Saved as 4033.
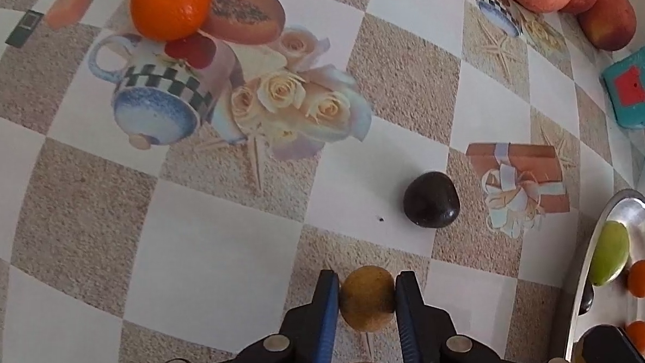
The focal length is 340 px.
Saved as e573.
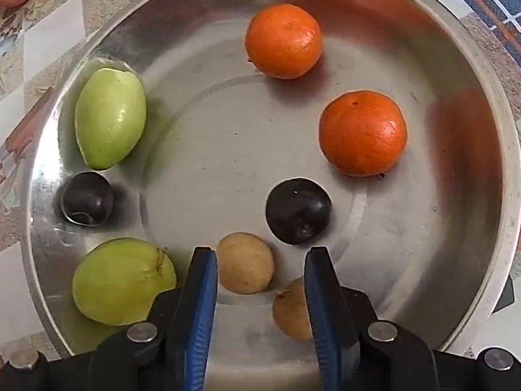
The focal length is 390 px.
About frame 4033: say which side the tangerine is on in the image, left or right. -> left
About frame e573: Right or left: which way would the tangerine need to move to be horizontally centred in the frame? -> left
